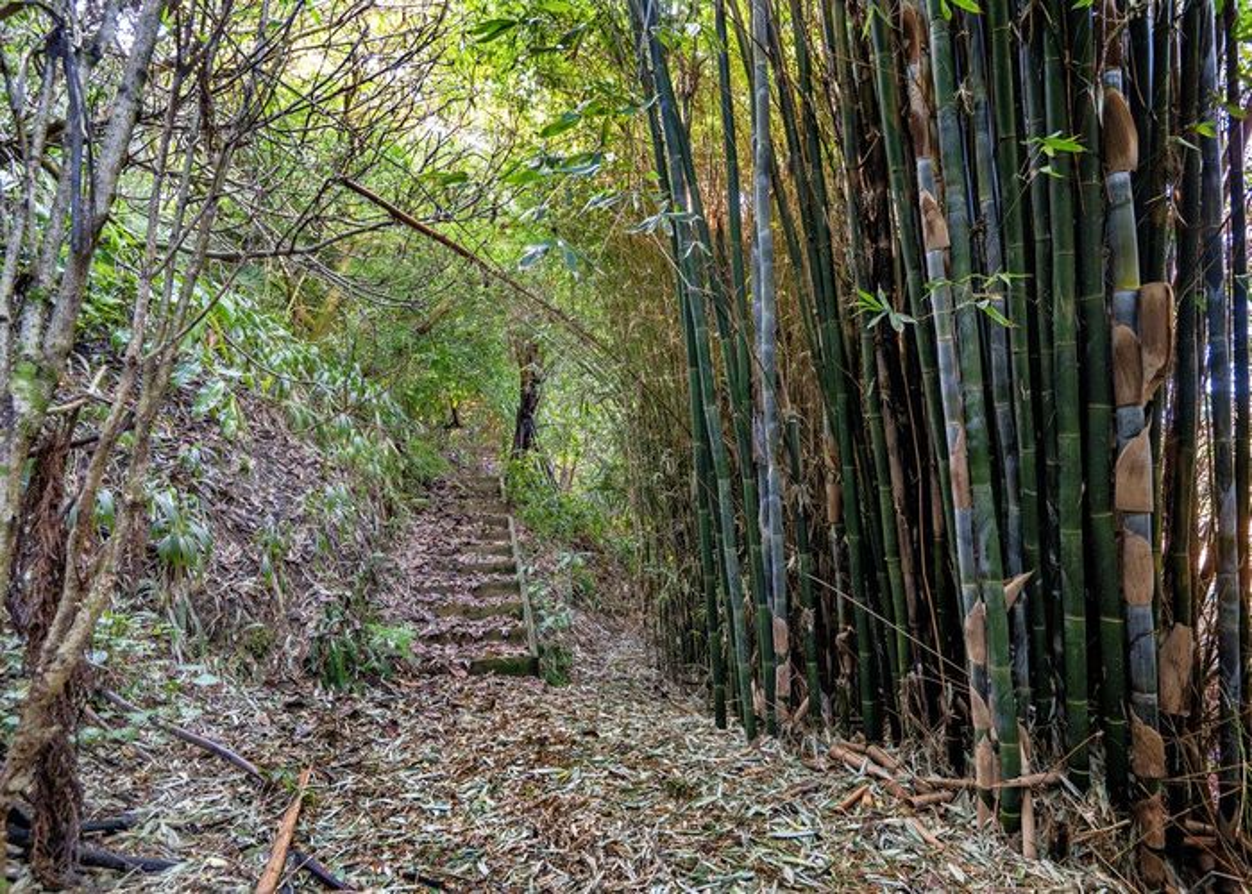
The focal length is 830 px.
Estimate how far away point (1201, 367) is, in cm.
313.8
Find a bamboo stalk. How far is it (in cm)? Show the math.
Position in the image: (1070, 421)
Edges: (1054, 24), (1081, 785)
Size in pixels = √((1081 − 1054)² + (785 − 24)²) = 761 px
Actual size ≈ 277.1 cm
Distance from the camera = focal length × actual size ÷ size in pixels = 830 × 277.1 ÷ 761 = 302.2 cm
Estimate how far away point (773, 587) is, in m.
3.870
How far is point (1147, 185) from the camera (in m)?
3.059
